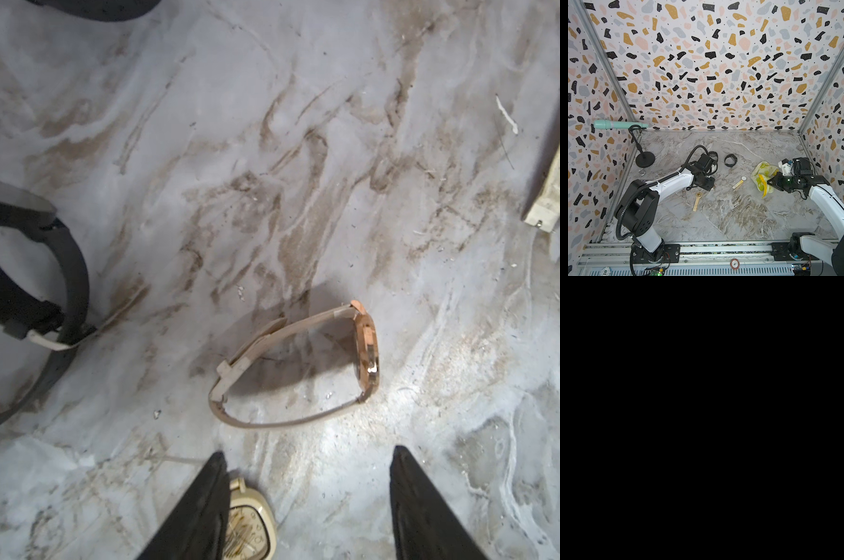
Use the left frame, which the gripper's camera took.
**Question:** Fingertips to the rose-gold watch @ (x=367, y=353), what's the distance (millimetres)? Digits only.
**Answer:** 45

